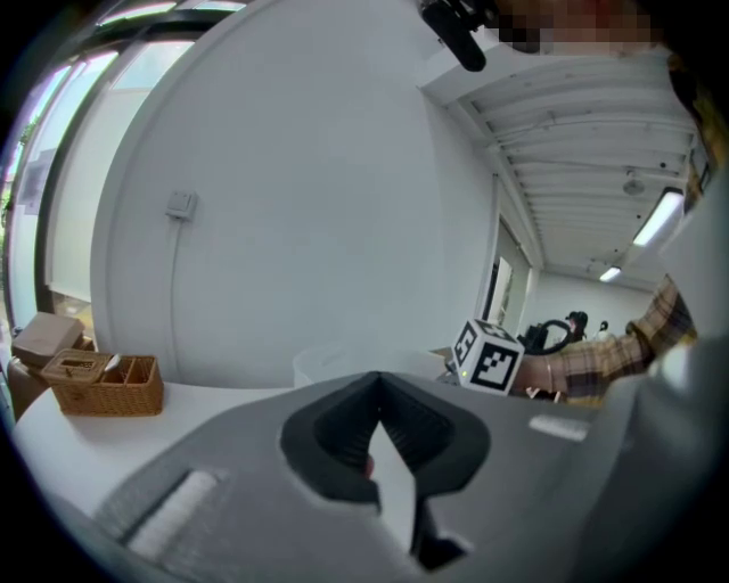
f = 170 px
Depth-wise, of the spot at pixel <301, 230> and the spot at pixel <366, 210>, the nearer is the spot at pixel <301, 230>.
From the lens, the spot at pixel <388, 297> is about 852 millimeters away.
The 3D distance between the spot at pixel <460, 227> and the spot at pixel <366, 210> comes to 790 millimeters.
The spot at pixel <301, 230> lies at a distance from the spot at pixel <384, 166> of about 495 millimeters.
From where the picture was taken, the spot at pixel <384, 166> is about 696 millimeters away.
